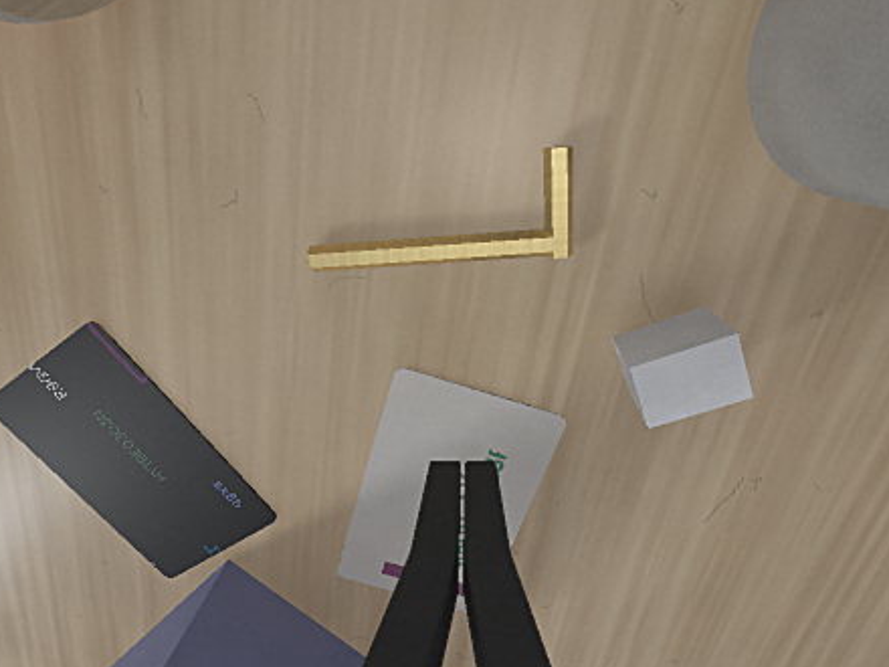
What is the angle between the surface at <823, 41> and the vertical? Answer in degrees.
0 degrees
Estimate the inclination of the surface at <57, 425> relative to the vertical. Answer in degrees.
90 degrees
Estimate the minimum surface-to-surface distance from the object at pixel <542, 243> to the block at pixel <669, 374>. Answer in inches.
1.1 in
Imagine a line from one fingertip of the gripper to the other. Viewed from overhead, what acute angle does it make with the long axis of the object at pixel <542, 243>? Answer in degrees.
4 degrees
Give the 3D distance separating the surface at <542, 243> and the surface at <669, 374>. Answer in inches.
1.8 in
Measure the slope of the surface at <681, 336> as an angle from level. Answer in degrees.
90 degrees
